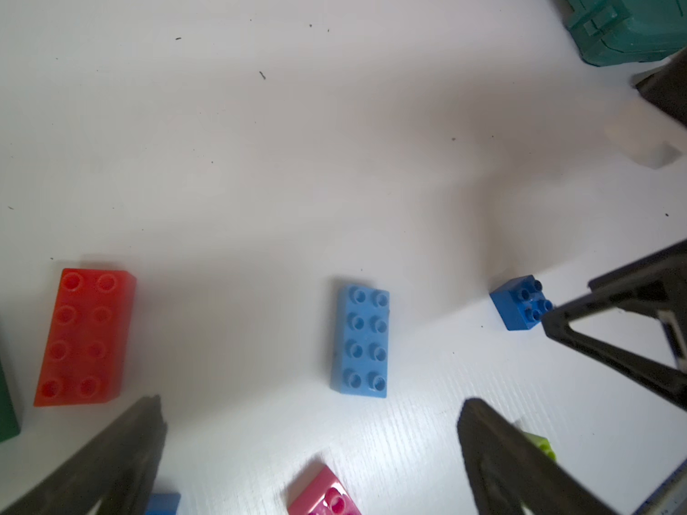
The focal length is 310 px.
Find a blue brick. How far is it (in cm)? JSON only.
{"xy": [360, 377], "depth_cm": 18.5}
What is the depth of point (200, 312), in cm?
19.2
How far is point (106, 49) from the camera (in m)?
0.22
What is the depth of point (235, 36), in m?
0.26
